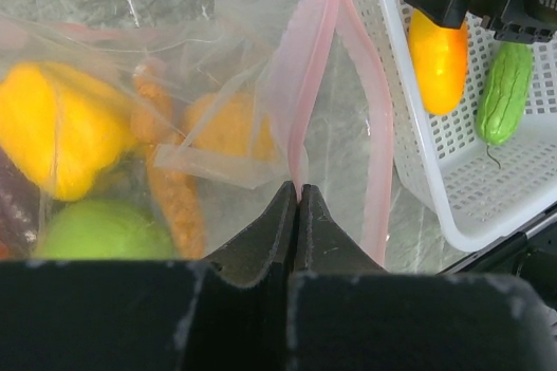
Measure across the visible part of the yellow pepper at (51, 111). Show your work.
Actual span ≈ 8.1 cm
Edge pixels: (11, 71), (107, 167)
Span in the image = √((107 - 11)² + (167 - 71)²) = 136 px
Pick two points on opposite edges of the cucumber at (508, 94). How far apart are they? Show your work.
Actual span ≈ 4.4 cm
Edge pixels: (485, 88), (526, 99)
Span in the image = √((526 - 485)² + (99 - 88)²) = 42 px
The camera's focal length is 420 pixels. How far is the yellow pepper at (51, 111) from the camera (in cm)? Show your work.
Distance from the camera = focal length × actual span / span in the image = 420 × 8.1 / 136 = 25.0 cm
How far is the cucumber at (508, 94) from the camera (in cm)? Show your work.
Distance from the camera = focal length × actual span / span in the image = 420 × 4.4 / 42 = 44.0 cm
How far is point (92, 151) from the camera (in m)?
0.250
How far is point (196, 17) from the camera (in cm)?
33.6
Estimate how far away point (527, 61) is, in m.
0.448
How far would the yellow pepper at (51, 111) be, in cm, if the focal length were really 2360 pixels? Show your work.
Distance from the camera = focal length × actual span / span in the image = 2360 × 8.1 / 136 = 140.6 cm
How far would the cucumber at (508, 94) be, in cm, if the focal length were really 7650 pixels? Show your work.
Distance from the camera = focal length × actual span / span in the image = 7650 × 4.4 / 42 = 801.4 cm
